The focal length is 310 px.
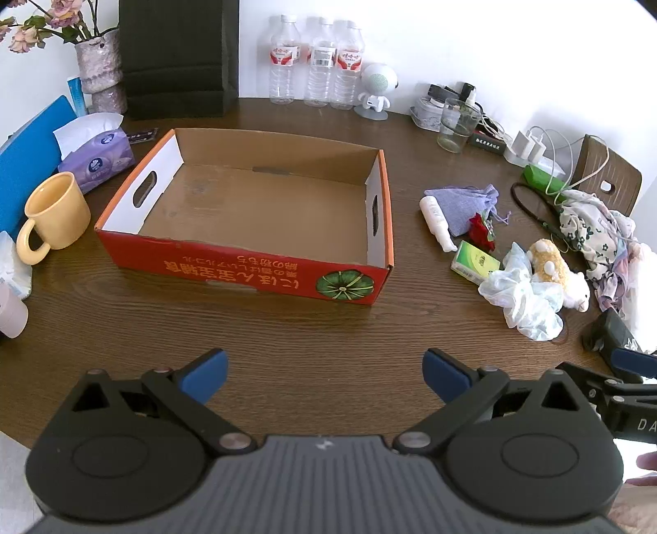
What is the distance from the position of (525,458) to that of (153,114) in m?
0.79

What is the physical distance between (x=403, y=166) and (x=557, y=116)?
2.051 feet

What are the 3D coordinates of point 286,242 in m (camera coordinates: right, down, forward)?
(-0.050, -0.043, 0.386)

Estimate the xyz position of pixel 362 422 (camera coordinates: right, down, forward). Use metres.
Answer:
(0.034, 0.139, 0.269)

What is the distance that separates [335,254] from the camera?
38.5 cm

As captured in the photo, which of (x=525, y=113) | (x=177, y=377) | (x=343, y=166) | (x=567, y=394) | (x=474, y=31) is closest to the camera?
(x=567, y=394)

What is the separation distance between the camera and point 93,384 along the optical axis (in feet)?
0.23

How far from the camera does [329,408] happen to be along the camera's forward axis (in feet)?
0.90

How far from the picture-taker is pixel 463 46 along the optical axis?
0.53m

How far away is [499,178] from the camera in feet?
1.92

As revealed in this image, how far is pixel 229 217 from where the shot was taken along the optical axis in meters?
0.40

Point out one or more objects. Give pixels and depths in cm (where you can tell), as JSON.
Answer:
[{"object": "yellow mug", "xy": [57, 214]}, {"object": "empty red-orange cardboard box", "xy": [369, 284], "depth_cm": 31.0}]

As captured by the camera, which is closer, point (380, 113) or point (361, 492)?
point (361, 492)

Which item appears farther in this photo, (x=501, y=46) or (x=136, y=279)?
(x=501, y=46)

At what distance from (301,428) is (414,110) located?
28.74 inches

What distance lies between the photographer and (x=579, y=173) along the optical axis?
59.2 cm

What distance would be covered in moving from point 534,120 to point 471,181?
0.43 meters

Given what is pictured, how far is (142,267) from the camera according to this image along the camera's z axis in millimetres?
323
